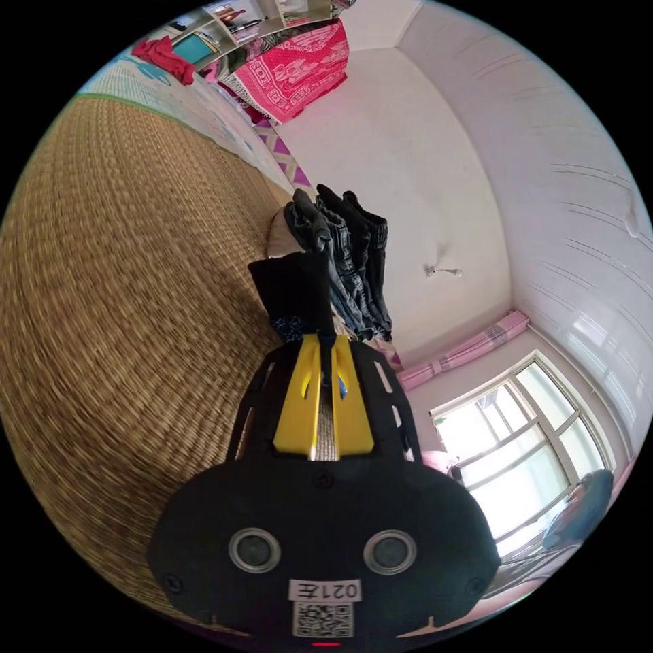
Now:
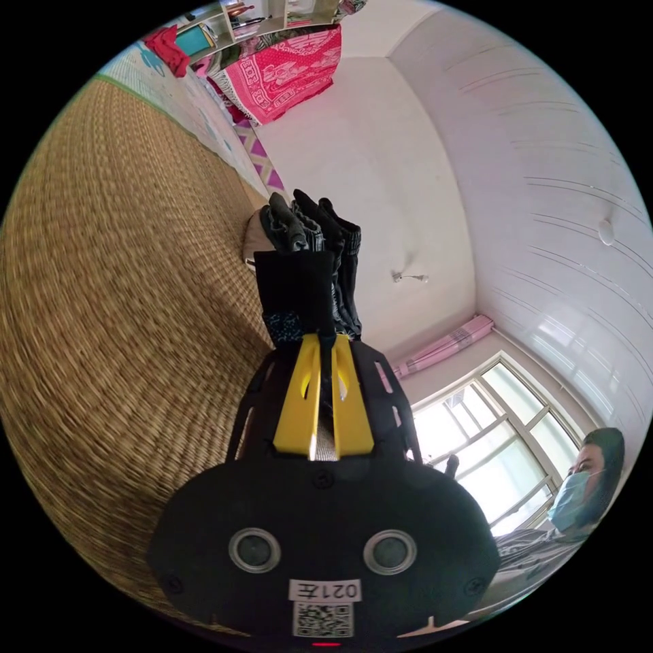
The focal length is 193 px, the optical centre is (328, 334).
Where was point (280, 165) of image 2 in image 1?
[304, 162]
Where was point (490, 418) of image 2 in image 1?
[521, 421]
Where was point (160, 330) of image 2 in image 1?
[177, 329]
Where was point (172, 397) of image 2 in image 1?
[186, 393]
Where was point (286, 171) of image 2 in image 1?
[310, 168]
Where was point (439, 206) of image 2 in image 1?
[470, 196]
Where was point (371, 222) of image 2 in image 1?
[400, 215]
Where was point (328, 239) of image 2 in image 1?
[353, 233]
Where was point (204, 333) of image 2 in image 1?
[223, 331]
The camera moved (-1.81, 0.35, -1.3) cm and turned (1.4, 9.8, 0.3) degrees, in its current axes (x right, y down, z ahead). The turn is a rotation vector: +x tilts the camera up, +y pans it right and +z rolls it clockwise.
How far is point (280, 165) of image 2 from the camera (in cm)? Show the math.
Same point in image 1: (304, 162)
Lens distortion: too large to triangulate
Estimated depth ≈ 187.1 cm
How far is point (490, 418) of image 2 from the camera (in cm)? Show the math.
Same point in image 1: (521, 421)
Lens distortion: too large to triangulate
Estimated depth ≈ 204.0 cm
